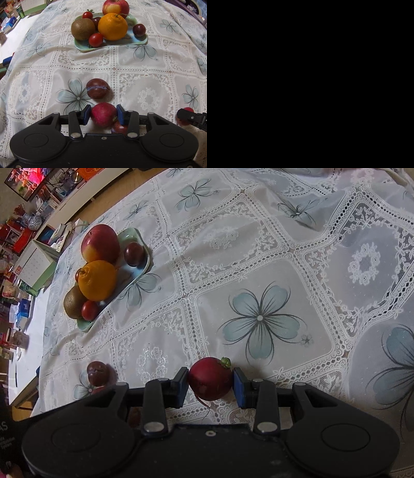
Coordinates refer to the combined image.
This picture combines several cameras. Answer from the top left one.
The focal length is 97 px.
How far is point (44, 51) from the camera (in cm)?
18.9
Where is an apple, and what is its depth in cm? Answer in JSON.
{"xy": [115, 5], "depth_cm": 18.0}
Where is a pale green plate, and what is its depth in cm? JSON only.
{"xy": [110, 44], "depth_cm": 21.2}
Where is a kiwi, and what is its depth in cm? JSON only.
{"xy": [83, 29], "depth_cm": 18.5}
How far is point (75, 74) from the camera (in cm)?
18.5
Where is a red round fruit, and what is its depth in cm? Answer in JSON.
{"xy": [103, 114], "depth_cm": 12.5}
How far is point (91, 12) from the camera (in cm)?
26.5
